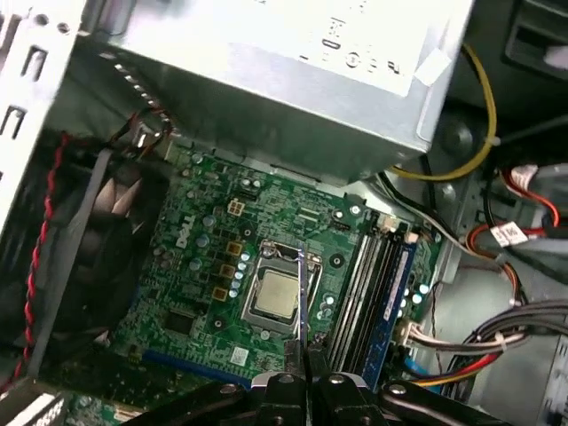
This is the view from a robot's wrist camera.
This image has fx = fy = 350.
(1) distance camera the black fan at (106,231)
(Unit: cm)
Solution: Estimated at 16.4 cm.
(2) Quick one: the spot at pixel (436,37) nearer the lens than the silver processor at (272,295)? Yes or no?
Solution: Yes
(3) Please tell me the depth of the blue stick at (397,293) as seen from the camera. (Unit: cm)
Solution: The blue stick at (397,293) sits about 26.0 cm away.
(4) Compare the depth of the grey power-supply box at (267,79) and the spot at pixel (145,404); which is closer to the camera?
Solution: the grey power-supply box at (267,79)
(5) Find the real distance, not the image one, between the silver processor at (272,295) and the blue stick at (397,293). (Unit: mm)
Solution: 93 mm or so.
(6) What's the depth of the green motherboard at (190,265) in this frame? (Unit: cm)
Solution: Depth: 26.8 cm.
